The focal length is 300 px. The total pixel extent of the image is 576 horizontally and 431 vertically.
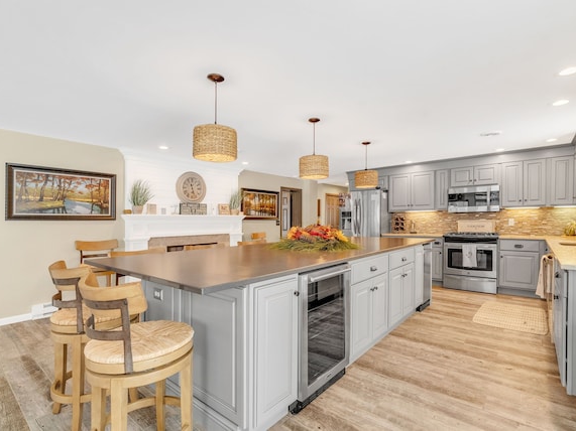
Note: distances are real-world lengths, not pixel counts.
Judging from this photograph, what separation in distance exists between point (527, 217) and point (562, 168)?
964 mm

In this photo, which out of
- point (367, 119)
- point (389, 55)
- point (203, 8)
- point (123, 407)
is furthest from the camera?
point (367, 119)

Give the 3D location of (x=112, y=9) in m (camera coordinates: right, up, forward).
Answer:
(-0.97, 1.14, 1.70)

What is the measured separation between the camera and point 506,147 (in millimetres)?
4900

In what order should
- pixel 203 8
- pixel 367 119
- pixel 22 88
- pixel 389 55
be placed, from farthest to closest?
pixel 367 119 → pixel 22 88 → pixel 389 55 → pixel 203 8

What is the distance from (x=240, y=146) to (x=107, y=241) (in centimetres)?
240

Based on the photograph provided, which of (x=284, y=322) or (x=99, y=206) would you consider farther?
(x=99, y=206)

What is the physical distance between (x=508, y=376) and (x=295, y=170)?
5498 millimetres

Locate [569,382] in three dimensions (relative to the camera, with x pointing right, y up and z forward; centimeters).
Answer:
(181, -107, 191)

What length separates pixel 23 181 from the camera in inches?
156

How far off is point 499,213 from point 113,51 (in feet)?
20.6

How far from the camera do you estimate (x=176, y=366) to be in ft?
4.65

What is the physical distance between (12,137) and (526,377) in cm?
598

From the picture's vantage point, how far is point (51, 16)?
5.81ft

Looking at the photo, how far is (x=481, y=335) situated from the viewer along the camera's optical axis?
317 centimetres

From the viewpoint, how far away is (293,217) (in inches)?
332

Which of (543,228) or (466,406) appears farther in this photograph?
(543,228)

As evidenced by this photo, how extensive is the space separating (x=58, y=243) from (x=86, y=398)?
3250 millimetres

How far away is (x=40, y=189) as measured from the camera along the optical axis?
13.4ft

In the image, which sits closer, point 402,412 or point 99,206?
point 402,412

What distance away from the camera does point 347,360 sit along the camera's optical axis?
7.89ft

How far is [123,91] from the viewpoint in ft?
9.10

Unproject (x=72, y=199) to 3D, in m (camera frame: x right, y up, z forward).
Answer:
(-3.03, 0.22, 4.35)
